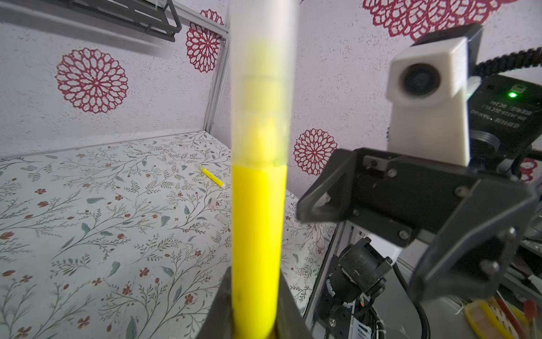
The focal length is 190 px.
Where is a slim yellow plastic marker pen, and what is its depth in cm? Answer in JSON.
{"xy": [264, 20], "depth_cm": 3.9}
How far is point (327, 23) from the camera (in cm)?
59.7
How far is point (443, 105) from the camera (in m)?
0.12
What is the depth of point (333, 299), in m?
0.43
